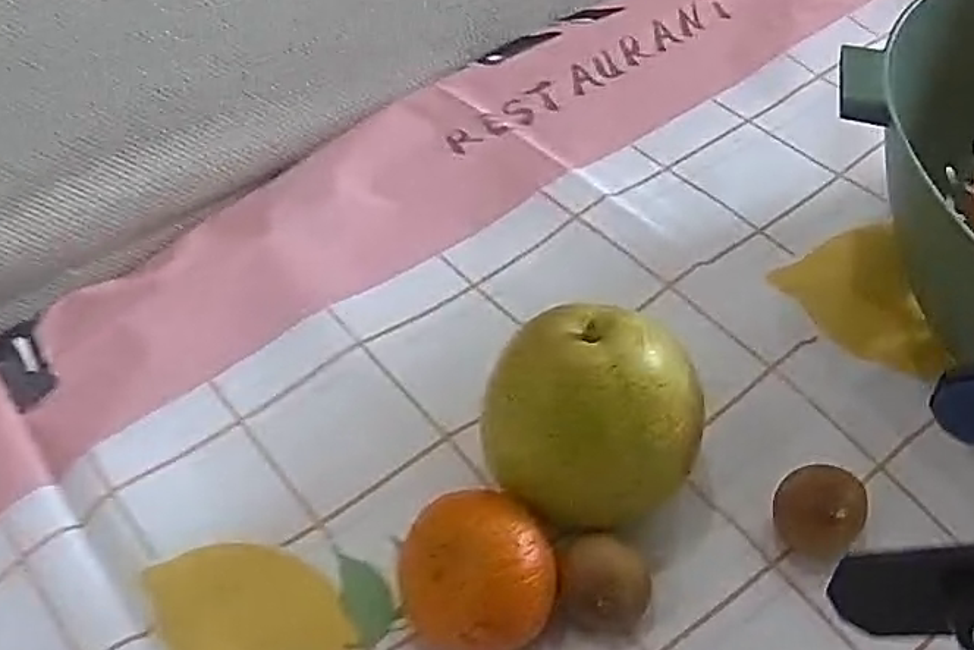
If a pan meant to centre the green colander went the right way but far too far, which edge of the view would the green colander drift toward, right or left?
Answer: Left
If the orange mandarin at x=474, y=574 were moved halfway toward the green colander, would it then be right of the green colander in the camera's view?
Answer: No
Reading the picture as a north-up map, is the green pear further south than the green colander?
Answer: Yes
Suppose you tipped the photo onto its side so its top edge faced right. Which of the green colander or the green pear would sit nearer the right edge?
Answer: The green colander
